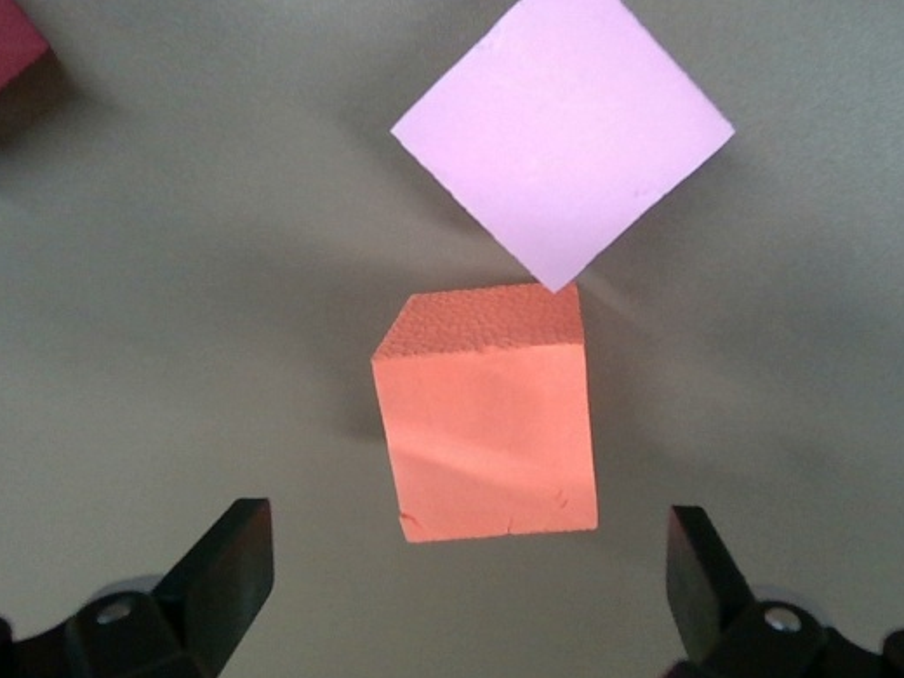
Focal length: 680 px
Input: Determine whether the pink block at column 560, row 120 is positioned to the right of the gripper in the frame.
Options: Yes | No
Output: Yes
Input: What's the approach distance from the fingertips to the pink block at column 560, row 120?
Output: 0.009 meters
